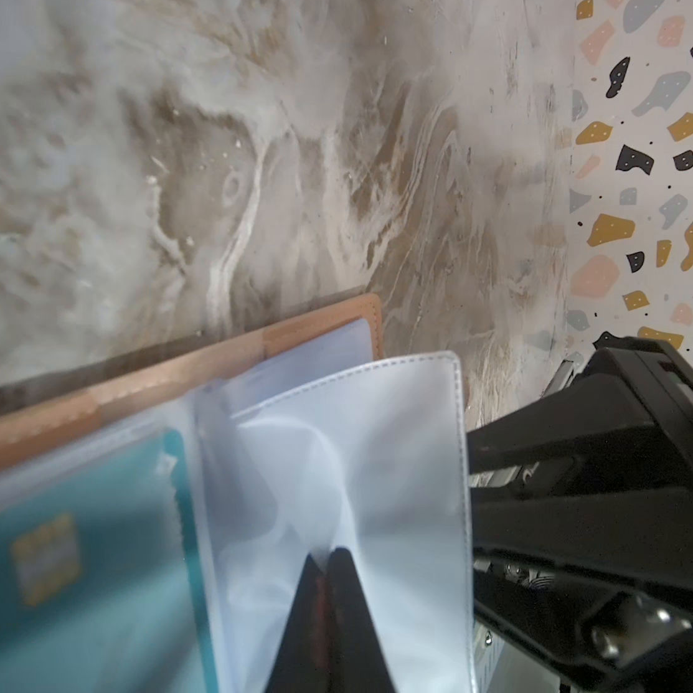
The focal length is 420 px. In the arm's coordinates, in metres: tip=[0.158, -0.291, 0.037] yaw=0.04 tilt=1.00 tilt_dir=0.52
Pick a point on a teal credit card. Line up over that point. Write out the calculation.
Teal credit card: pixel (28, 560)
Spot straight below the gripper: (267, 556)
Offset right in the image ≈ -0.049 m
Offset up in the image ≈ 0.022 m
Image right, in the arm's axes = (cos(yaw), sin(yaw)) = (cos(0.04), sin(0.04)) = (0.999, 0.040)
Image up, in the arm's axes = (-sin(yaw), cos(yaw)) = (-0.040, 0.999)
Move = offset right × image right + offset up × image up = -0.049 × (0.999, 0.040) + 0.022 × (-0.040, 0.999) = (-0.050, 0.020) m
Goal = tip + move = (0.158, -0.291) + (-0.050, 0.020) = (0.108, -0.271) m
Length of the move = √((-0.050)² + 0.020²) = 0.054 m
Lined up before the move (within 0.02 m)? 0.054 ≥ 0.02, so no
